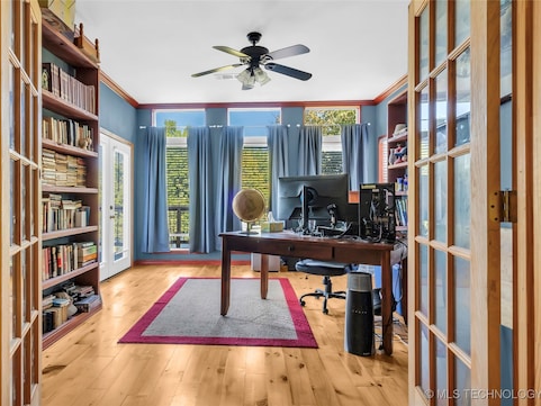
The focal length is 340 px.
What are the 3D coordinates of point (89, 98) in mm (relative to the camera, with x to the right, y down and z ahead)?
(-1673, -965, 2950)

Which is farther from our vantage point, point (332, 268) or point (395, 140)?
point (395, 140)

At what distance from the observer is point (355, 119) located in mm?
5503

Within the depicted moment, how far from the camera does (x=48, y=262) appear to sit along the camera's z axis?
2.40 meters

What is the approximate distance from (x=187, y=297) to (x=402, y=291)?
2042 millimetres

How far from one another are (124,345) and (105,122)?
118 inches

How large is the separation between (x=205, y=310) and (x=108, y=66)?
2995 millimetres

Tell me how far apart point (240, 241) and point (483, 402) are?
2.03 metres

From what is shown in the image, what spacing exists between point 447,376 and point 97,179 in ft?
9.76

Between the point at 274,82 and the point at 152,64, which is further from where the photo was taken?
the point at 274,82

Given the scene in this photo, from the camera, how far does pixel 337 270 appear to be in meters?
3.01

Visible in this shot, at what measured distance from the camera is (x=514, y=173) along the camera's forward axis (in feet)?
3.16

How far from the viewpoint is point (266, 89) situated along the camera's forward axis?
475 centimetres

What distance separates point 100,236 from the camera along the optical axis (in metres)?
4.19

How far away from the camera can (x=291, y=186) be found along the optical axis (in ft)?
9.52

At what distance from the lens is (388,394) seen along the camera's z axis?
71.9 inches

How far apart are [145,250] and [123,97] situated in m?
2.34

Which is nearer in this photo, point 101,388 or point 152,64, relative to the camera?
point 101,388

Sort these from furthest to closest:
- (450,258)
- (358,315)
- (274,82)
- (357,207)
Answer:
(274,82), (357,207), (358,315), (450,258)

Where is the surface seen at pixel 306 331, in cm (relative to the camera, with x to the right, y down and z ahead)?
(27, 98, 263)

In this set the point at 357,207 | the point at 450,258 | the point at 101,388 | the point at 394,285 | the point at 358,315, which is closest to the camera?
the point at 450,258

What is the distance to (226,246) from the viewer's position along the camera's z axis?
284 centimetres

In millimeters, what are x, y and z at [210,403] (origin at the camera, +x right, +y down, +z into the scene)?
(-300, 991, 1645)
